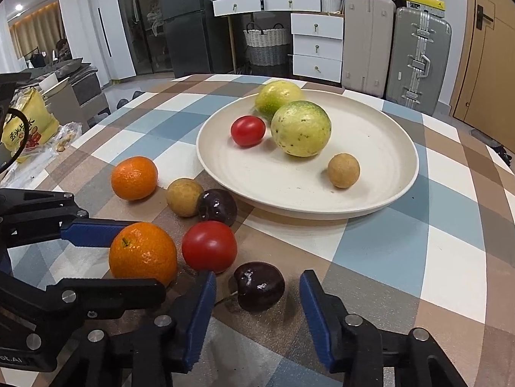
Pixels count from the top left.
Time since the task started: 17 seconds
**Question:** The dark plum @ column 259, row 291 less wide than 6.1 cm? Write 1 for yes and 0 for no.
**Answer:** 1

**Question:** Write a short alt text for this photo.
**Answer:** Robot grippers reach toward small fruits beside a plate on a table.

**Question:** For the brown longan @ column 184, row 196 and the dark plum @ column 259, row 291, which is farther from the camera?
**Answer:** When the brown longan @ column 184, row 196 and the dark plum @ column 259, row 291 are compared by camera distance, the farther is the brown longan.

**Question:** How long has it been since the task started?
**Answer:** 17 seconds

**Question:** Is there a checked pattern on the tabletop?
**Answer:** Yes, it is checked.

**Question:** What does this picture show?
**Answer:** A table with a plate of fruit, more small fruits lying beside it, black gripper fingers in the foreground, and suitcases and drawers in the background.

